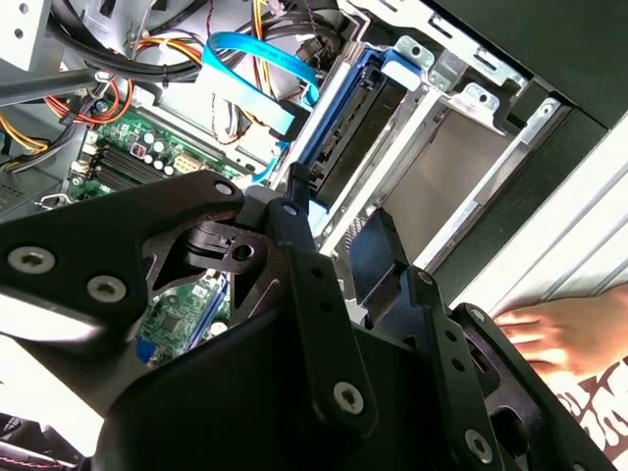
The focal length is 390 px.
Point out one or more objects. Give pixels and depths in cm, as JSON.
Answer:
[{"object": "disk", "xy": [346, 148], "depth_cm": 18.2}]

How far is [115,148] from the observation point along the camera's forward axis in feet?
1.038

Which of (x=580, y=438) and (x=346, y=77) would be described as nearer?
(x=580, y=438)

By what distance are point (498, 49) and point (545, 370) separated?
0.330 meters

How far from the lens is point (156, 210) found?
87 mm

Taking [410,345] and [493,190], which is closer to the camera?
[410,345]

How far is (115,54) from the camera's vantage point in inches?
9.27

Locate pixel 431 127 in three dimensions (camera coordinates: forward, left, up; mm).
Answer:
(321, -99, 89)

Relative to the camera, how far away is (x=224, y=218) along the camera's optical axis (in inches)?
4.10

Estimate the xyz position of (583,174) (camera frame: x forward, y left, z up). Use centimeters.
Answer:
(34.1, -24.0, 5.3)

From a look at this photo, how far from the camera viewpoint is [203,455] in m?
0.054

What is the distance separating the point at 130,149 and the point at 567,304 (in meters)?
0.431

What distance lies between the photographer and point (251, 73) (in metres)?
0.254

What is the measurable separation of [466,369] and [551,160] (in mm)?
116

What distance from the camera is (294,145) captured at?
18.8 centimetres

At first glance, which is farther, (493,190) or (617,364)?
(617,364)

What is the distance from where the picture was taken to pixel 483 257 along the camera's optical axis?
18.1 cm

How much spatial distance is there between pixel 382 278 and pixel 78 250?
0.297 feet
